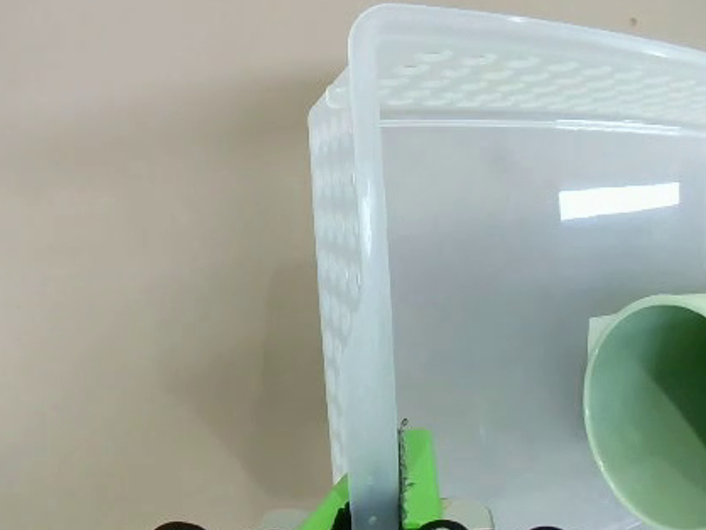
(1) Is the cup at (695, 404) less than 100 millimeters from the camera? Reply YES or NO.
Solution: NO
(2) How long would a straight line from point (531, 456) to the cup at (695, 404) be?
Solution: 78 millimeters
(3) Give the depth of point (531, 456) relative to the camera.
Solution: 258 millimeters
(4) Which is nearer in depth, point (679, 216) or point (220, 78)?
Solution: point (220, 78)
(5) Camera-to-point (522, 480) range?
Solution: 258 millimeters
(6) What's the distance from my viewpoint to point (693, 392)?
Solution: 235 millimeters
